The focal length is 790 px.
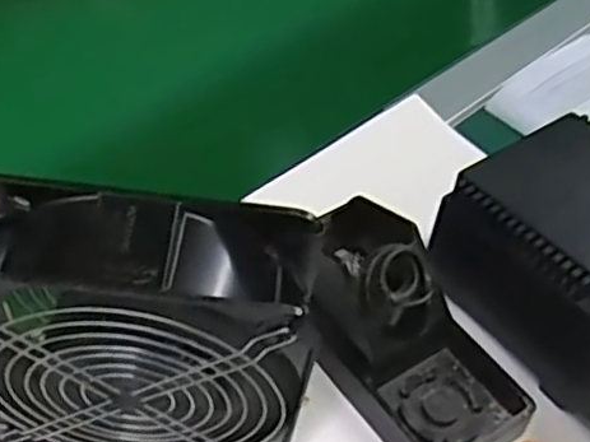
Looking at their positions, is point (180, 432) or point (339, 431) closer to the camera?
point (180, 432)

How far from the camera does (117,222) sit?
304 mm

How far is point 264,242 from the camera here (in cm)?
32.4

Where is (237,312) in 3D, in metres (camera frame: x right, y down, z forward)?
(-0.021, 0.034, 0.289)

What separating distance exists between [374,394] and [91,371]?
158 mm

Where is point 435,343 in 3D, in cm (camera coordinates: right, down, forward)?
(7.9, 6.9, 45.2)

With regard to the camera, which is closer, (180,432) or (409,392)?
(180,432)

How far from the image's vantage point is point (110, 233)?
11.90 inches

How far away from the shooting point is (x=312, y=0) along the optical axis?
1087 mm

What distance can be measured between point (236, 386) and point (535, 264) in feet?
0.59

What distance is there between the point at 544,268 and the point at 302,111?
0.77 m

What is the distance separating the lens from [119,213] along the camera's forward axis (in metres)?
0.30

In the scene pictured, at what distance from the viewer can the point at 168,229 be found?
0.30m

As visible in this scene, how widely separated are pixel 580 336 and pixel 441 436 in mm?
86

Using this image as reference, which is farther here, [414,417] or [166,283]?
[414,417]

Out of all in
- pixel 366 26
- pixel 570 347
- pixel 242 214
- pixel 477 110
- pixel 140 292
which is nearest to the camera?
pixel 140 292

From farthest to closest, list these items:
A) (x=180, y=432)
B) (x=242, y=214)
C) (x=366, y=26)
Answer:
(x=366, y=26)
(x=180, y=432)
(x=242, y=214)

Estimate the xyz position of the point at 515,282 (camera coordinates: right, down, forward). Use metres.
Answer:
(0.117, 0.033, 0.430)

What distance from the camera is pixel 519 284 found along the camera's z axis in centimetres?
42.8

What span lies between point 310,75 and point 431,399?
0.76 metres

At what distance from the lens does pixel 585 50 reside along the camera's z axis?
647 millimetres

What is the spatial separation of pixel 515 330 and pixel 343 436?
0.11 m

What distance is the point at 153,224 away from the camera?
0.994ft
